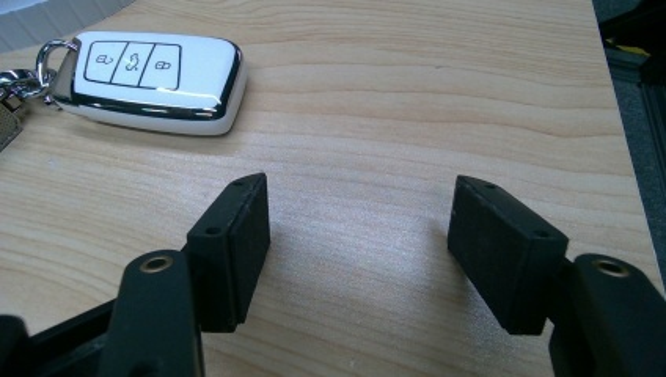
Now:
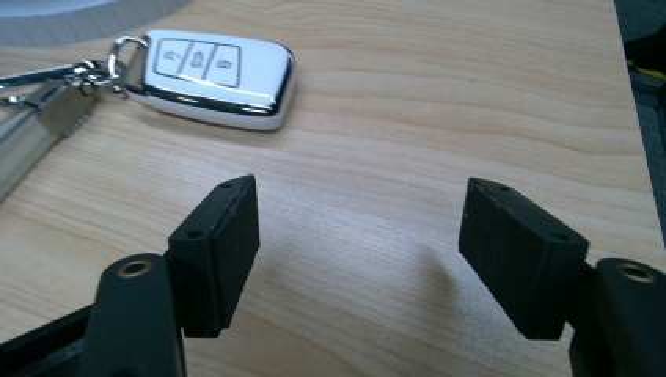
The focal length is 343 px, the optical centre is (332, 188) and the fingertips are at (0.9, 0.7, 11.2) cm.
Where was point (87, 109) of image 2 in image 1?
[17, 124]
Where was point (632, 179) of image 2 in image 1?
[612, 162]
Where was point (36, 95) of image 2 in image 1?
out of view
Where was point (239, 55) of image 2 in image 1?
[179, 54]
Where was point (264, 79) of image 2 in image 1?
[208, 78]
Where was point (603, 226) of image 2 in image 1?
[584, 216]
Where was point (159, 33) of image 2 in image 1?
[91, 36]
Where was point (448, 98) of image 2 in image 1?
[413, 87]
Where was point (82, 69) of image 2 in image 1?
[4, 80]
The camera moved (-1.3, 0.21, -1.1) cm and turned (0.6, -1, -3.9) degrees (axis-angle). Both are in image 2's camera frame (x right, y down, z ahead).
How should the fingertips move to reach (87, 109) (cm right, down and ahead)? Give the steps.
Same point in image 1: (17, 124)
Lens distortion: small
With the camera's turn undone = (17, 124) rotated by (-0.6, 1, 3.9) degrees = (33, 108)
Shift in x = 33 - 87 = -54 px
Pixels from centre = 33 - 332 = -299 px
Depth = (focal length * move right - pixels from centre * move ahead) / shift = (343 * (-1.3) - (-299) * (-1.1)) / (-54) = (-445.9 - 328.9) / (-54) = -774.8 / (-54) = 14.3 cm
Right of the camera = (x - centre x) * depth / focal length = (87 - 332) * 14.3 / 343 = -10.2 cm
Down from the camera = (y - centre y) * depth / focal length = (109 - 188) * 14.3 / 343 = -3.3 cm
From the fingertips = (right, down, depth) - fingertips = (-10.2, -3.3, 14.3) - (0.9, 0.7, 11.2) = (-11.1, -4.0, 3.1) cm
Is that point where the fingertips would close? no
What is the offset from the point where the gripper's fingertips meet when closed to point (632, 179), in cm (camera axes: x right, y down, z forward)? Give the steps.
Same point in image 1: (612, 162)
Lens distortion: small
With the camera's turn undone = (612, 162) rotated by (-0.6, 1, 3.9) degrees = (623, 185)
Shift in x = 623 - 632 = -9 px, too small to triangulate
Depth ~ 13.1 cm
Right of the camera = (x - centre x) * depth / focal length = (632 - 332) * 13.1 / 343 = 11.5 cm
Down from the camera = (y - centre y) * depth / focal length = (179 - 188) * 13.1 / 343 = -0.3 cm
From the fingertips = (right, down, depth) - fingertips = (11.5, -0.3, 13.1) - (0.9, 0.7, 11.2) = (10.6, -1.0, 1.9) cm
Is that point where the fingertips would close? no
